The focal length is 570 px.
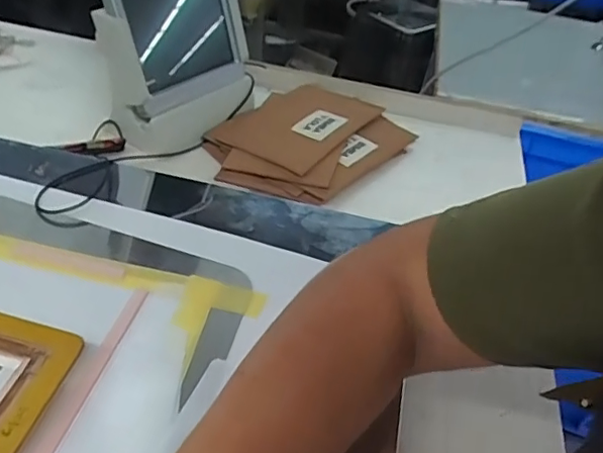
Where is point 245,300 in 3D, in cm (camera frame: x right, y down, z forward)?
(-4.1, 5.5, 42.4)

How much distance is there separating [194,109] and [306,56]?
1855 mm

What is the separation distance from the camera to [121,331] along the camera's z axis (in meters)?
0.399

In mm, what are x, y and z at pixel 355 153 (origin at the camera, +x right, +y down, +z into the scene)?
(57, -78, 612)

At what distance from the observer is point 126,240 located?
0.469 meters

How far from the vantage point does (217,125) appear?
0.615 m

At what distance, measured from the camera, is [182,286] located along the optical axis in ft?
1.406

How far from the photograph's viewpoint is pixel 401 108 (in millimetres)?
715

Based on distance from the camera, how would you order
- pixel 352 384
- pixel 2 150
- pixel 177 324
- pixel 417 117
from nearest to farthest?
pixel 352 384, pixel 177 324, pixel 2 150, pixel 417 117

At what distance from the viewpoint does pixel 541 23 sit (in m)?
1.013

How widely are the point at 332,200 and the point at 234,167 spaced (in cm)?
10.5

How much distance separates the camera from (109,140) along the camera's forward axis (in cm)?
58.5

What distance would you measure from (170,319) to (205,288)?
36mm

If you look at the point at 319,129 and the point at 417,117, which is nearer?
the point at 319,129

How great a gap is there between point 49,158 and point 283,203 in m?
0.222

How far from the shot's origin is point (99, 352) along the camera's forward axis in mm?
381

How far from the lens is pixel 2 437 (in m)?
0.311

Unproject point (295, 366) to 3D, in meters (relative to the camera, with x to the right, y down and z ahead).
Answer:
(-0.003, 0.073, 0.299)

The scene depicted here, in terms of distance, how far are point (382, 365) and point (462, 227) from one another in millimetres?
86

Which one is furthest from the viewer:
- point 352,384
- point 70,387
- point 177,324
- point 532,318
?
point 177,324

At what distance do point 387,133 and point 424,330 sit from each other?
39.0cm

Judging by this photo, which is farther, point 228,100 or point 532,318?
point 228,100

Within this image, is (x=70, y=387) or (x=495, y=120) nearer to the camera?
(x=70, y=387)
